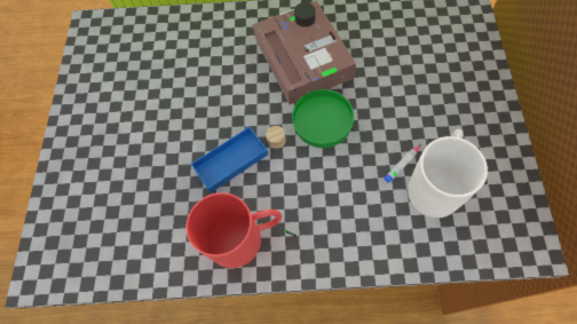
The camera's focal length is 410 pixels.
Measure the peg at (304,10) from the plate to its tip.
2.3 cm
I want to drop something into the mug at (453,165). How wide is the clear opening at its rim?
9.1 cm
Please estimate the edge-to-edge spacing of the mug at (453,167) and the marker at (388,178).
2.1 cm
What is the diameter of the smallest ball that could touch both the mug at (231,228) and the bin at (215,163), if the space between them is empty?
5.2 cm
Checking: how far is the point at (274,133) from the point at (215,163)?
11.9 cm
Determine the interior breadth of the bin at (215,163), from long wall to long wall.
5.5 cm
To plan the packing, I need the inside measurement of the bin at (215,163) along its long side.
12.0 cm
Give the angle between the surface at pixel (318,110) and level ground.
0°
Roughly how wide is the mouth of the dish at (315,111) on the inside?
11.0 cm
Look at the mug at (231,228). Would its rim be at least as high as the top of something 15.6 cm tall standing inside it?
nope
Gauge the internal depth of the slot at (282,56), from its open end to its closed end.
1.1 cm
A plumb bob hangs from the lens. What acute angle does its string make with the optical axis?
24°
